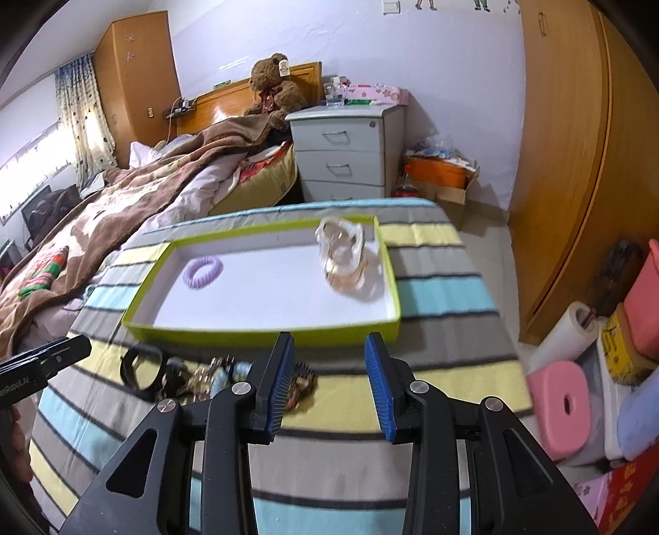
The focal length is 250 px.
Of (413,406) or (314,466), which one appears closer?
(413,406)

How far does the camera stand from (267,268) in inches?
11.24

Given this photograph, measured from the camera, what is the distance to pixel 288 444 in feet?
0.488

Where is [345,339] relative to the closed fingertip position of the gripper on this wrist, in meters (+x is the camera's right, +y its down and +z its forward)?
(0.013, 0.013, 0.064)

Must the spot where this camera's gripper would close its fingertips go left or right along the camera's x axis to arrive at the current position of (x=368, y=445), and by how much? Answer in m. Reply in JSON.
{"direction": "right", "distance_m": 0.026}

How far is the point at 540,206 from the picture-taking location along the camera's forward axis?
24.04 inches

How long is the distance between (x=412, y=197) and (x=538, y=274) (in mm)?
617

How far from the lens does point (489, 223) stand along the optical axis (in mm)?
1162

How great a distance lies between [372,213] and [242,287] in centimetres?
20.5

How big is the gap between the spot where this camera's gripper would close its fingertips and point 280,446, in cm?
9.2

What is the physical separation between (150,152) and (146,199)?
1.079 meters

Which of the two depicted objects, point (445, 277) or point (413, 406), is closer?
point (413, 406)

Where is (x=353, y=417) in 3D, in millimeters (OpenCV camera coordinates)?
(18, 100, 160)

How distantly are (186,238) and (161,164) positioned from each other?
3.866 feet

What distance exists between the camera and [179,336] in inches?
7.85

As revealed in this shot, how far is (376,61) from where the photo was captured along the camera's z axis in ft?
3.054

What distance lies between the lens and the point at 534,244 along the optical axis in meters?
0.662

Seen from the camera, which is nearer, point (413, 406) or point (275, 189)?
point (413, 406)

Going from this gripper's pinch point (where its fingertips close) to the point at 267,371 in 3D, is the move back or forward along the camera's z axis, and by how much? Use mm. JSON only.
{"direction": "back", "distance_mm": 42}

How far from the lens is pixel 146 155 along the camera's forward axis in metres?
1.397

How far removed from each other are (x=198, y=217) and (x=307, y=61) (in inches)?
45.06

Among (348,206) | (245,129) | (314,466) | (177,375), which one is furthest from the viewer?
(245,129)

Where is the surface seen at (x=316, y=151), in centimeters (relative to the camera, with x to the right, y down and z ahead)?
(-4.6, -51.1, 94.5)

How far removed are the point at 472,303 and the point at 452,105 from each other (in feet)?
3.990

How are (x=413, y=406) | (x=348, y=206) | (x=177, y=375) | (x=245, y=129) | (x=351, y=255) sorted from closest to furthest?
(x=413, y=406)
(x=177, y=375)
(x=351, y=255)
(x=348, y=206)
(x=245, y=129)

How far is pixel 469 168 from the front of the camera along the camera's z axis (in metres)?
0.926

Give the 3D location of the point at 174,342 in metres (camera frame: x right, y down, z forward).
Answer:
(-0.150, 0.065, 0.211)
